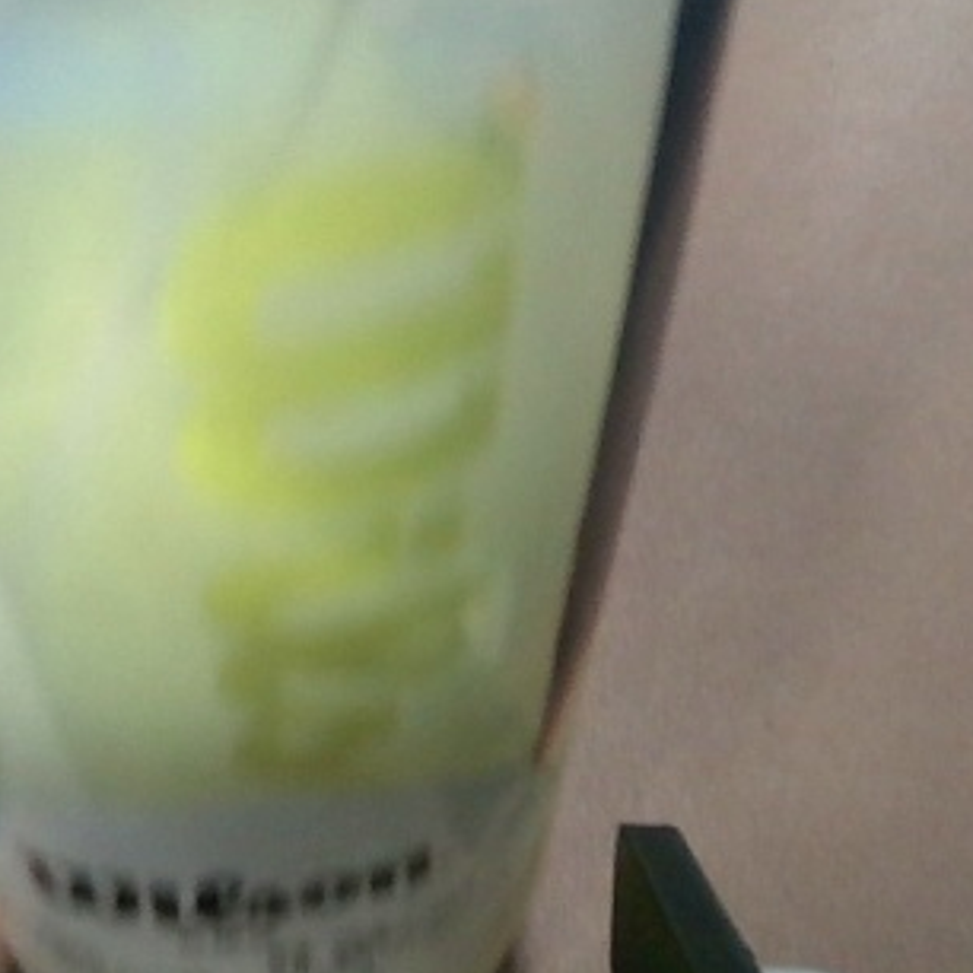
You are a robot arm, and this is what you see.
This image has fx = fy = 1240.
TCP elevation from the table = 0.019 metres
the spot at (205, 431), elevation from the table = 0.121 metres
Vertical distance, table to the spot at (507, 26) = 0.144 metres
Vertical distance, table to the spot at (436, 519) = 0.109 metres
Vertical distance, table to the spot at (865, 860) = 0.000 metres
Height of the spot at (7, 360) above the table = 0.127 metres
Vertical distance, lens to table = 0.181 metres
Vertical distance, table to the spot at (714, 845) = 0.000 metres
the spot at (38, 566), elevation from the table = 0.110 metres
